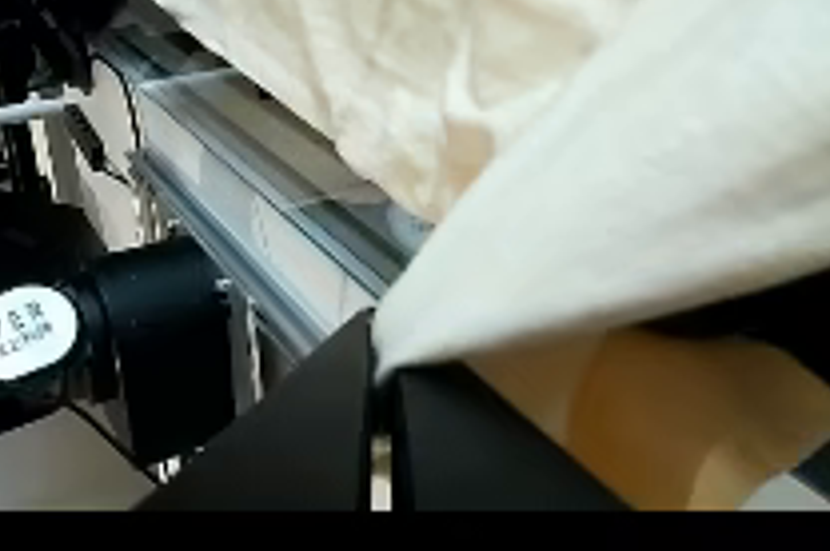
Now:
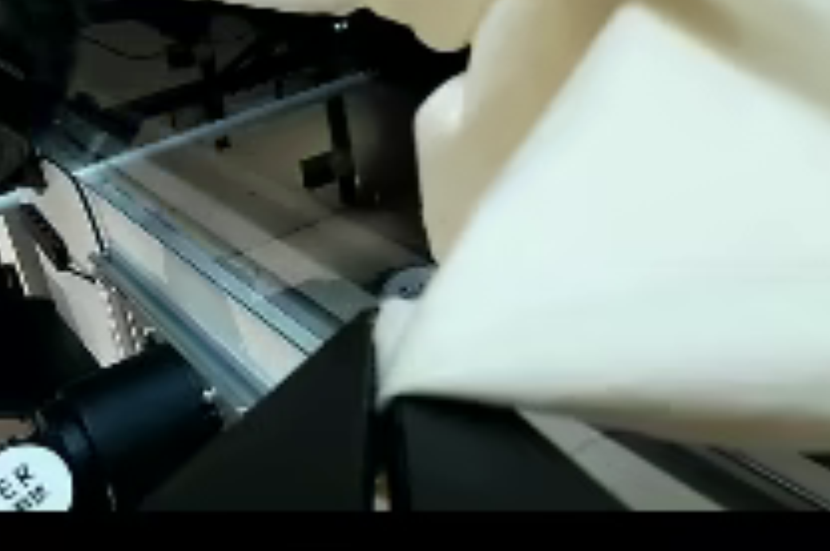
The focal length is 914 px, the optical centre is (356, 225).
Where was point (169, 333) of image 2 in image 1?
[193, 227]
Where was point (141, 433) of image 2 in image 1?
[153, 312]
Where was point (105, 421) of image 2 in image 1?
[121, 294]
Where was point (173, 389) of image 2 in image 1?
[189, 277]
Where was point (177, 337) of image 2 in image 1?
[200, 232]
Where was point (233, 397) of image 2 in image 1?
[245, 289]
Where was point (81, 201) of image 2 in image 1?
[126, 100]
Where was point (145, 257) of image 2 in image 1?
[180, 158]
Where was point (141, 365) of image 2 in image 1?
[162, 253]
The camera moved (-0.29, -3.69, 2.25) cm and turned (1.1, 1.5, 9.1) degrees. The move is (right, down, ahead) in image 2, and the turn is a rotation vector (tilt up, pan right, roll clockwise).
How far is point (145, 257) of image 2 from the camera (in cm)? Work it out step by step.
Same point in image 1: (180, 158)
Lens distortion: small
Corrected for the turn = (180, 158) rotated by (-1.1, -1.5, -9.1) degrees = (148, 206)
Shift in y = 206 - 257 = -51 px
Pixels from centre = 206 - 225 = -19 px
Depth = (focal length × move down - pixels from centre × move ahead) / shift = (914 × (-3.69) - (-19) × 2.25) / (-51) = (-3372.66 - (-42.75)) / (-51) = -3329.91 / (-51) = 65.3 cm
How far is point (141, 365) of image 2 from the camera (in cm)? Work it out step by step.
Same point in image 1: (162, 253)
Lens distortion: small
Corrected for the turn = (162, 253) rotated by (-1.1, -1.5, -9.1) degrees = (145, 303)
Shift in y = 303 - 365 = -62 px
Pixels from centre = 303 - 225 = 78 px
Depth = (focal length × move down - pixels from centre × move ahead) / shift = (914 × (-3.69) - 78 × 2.25) / (-62) = (-3372.66 - 175.5) / (-62) = -3548.16 / (-62) = 57.2 cm
